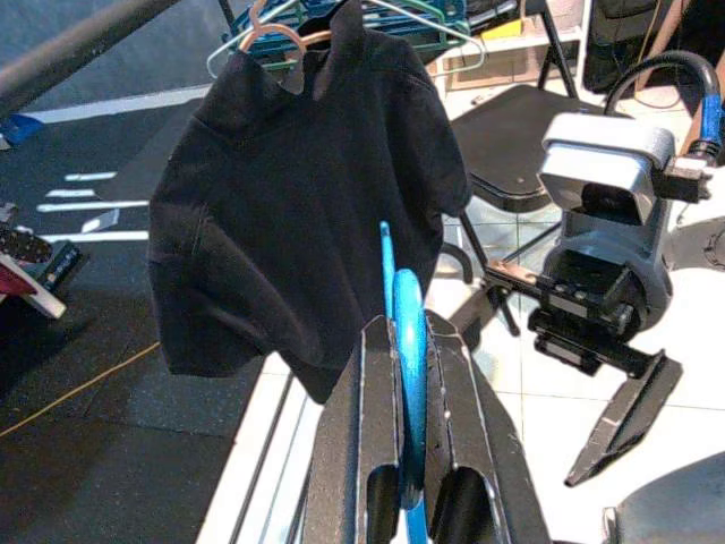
> Is pixel (242, 201) nearer the camera than pixel (438, 229), or is it the reverse?
pixel (242, 201)
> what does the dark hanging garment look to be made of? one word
Fabric
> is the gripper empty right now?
No, it has something blue between its fingers.
> Say which is nearer to the lens: the black shirt at (296, 180) or pixel (431, 207).
the black shirt at (296, 180)
> checking depth order, pixel (303, 111) or pixel (344, 211) nearer the camera?
pixel (303, 111)
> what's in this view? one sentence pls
A gripper holds a blue hanger in front of a dark garment hanging on an orange hanger, with another robot arm on the right and a folding chair and more hangers behind.
